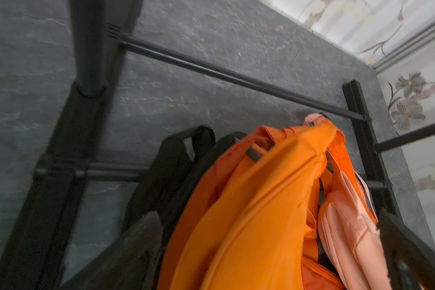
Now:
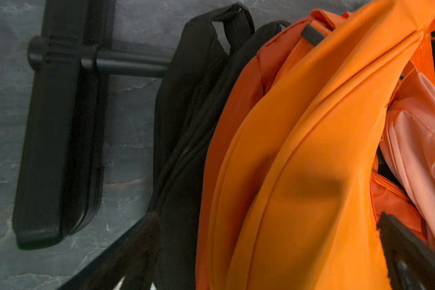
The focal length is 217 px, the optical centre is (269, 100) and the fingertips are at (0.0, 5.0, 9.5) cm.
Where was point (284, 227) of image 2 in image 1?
out of view
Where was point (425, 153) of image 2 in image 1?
[347, 240]
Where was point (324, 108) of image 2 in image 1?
[251, 213]
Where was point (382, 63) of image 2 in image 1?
[291, 179]
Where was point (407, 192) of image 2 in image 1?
[341, 278]
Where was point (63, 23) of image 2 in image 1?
[69, 143]
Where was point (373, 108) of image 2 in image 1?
[285, 211]
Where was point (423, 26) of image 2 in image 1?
[321, 151]
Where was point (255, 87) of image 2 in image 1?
[210, 192]
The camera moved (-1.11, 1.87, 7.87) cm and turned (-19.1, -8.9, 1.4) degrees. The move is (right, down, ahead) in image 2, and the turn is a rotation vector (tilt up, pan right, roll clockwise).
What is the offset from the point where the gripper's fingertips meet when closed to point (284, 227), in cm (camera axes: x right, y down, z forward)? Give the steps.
Match in image 1: out of view, so can't triangulate
Estimated depth ≈ 9.8 cm
Right of the camera ≈ 0.6 cm
Down from the camera ≈ 5.4 cm
From the fingertips = (right, down, depth) − fingertips = (0.6, 5.4, 9.8) − (0.0, 5.0, 9.5) = (0.6, 0.4, 0.3) cm
Would closing now pinch that exact spot? yes
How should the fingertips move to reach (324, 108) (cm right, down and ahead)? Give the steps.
Match in image 1: (251, 213)
Lens distortion: small
Without the rotation = (251, 213) rotated by (19.1, 8.9, -1.4) degrees = (287, 132)
Disparity in x = 287 − 324 = -37 px
Pixels from centre = 287 − 269 = 18 px
Depth = (focal length × move right − pixels from centre × move ahead) ÷ disparity = (217 × (-1.11) − 18 × 7.87) ÷ (-37) = (-240.87 − 141.66) ÷ (-37) = -382.53 ÷ (-37) = 10.3 cm
Right of the camera = (x − centre x) × depth ÷ focal length = (324 − 269) × 10.3 ÷ 217 = 2.6 cm
Down from the camera = (y − centre y) × depth ÷ focal length = (108 − 100) × 10.3 ÷ 217 = 0.4 cm
From the fingertips = (right, down, depth) − fingertips = (2.6, 0.4, 10.3) − (0.0, 5.0, 9.5) = (2.6, -4.6, 0.8) cm
Would closing now pinch that exact spot? no
